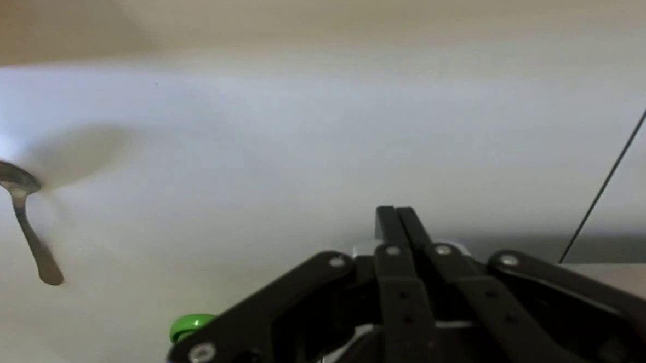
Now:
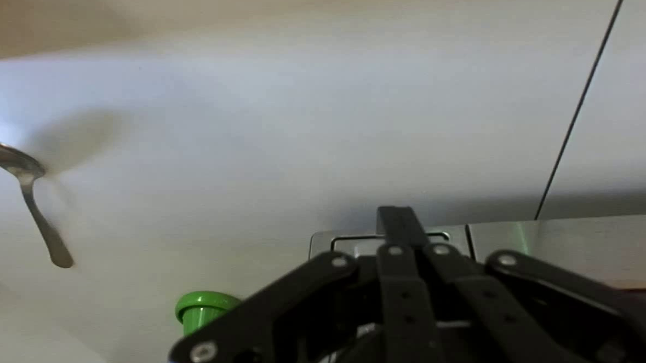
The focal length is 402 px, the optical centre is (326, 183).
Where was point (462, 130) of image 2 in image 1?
[498, 165]
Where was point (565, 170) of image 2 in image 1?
[601, 212]
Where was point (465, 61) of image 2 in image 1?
[510, 95]
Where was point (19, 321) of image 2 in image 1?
[0, 335]
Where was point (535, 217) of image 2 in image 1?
[560, 259]
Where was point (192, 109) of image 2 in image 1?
[208, 130]
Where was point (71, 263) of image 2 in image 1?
[61, 281]
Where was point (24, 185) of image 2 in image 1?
[16, 200]
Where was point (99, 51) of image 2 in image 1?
[112, 64]
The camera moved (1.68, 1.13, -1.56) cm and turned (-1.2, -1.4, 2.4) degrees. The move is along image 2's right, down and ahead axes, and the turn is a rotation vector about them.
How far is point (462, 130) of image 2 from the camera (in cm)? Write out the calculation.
Same point in image 1: (498, 165)
Lens distortion: small
With the camera's turn undone = (498, 165) rotated by (1.2, 1.4, -2.4) degrees = (509, 149)
Parallax in x = 509 - 462 = 47 px
Pixels from centre = 509 - 326 = 183 px
Depth = (focal length · move right - pixels from centre · move ahead) / parallax = (402 · 1.68 - 183 · (-1.56)) / 47 = (675.36 - (-285.48)) / 47 = 960.84 / 47 = 20.4 cm
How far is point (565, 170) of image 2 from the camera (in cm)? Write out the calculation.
Same point in image 1: (601, 212)
Lens distortion: small
With the camera's turn undone = (601, 212) rotated by (1.2, 1.4, -2.4) degrees = (616, 192)
Parallax in x = 616 - 565 = 51 px
Pixels from centre = 616 - 326 = 290 px
Depth = (focal length · move right - pixels from centre · move ahead) / parallax = (402 · 1.68 - 290 · (-1.56)) / 51 = (675.36 - (-452.4)) / 51 = 1127.76 / 51 = 22.1 cm
